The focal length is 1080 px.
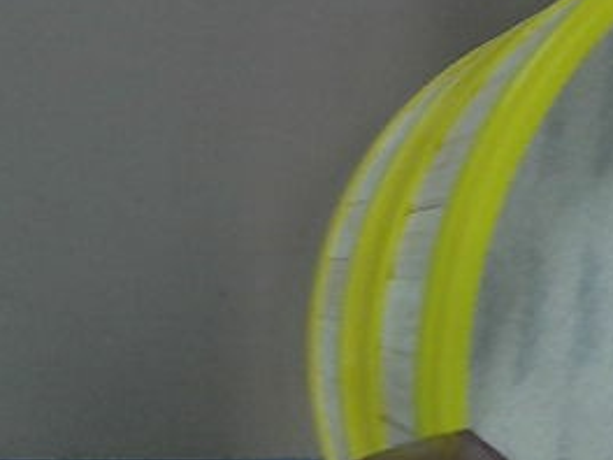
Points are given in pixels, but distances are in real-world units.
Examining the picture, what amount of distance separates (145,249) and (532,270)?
130 millimetres

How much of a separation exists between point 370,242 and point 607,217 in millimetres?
61

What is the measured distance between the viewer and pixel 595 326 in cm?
26.9

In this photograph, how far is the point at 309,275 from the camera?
1.142 feet

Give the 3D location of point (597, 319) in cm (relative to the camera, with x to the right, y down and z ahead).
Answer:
(7.3, 2.2, 26.9)

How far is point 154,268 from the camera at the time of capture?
0.34 metres

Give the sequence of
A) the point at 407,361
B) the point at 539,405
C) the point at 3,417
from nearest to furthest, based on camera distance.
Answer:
the point at 407,361, the point at 539,405, the point at 3,417

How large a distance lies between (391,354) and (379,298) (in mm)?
18

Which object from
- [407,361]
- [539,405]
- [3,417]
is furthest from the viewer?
[3,417]

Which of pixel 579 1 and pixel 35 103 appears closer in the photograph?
pixel 579 1

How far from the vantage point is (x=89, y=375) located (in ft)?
1.10

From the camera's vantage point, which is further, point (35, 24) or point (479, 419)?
point (35, 24)

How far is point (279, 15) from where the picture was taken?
0.35m

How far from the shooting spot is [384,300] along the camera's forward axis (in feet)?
0.87

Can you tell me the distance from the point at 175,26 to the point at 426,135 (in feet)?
0.34

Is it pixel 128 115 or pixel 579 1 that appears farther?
pixel 128 115

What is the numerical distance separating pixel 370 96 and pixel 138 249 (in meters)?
0.09

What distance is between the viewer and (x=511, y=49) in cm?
26.7

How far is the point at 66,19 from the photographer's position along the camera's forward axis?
33.8cm

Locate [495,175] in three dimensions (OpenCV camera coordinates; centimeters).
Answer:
(4.1, -1.2, 23.3)

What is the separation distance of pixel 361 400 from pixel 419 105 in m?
0.10

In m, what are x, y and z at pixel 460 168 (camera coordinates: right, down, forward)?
(0.034, -0.014, 0.238)

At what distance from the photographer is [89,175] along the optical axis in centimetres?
33.8
